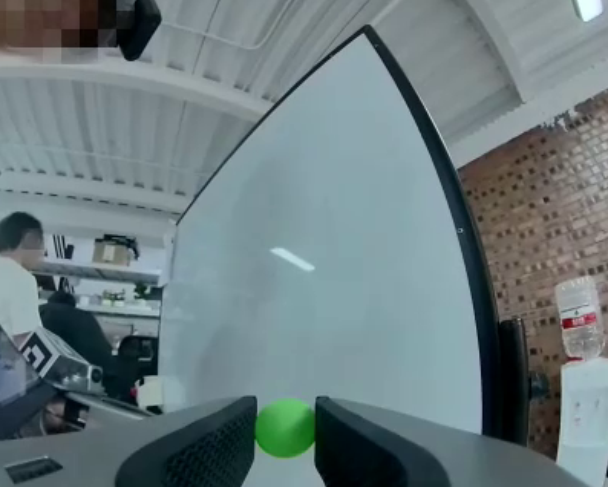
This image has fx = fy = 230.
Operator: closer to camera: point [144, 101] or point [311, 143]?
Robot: point [311, 143]
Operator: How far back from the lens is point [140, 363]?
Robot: 1.3 meters
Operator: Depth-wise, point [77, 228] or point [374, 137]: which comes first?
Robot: point [374, 137]
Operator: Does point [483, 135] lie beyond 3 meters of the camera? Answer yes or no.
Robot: no
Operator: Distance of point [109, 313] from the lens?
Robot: 1.9 meters
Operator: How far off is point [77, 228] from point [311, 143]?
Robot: 3.6 meters
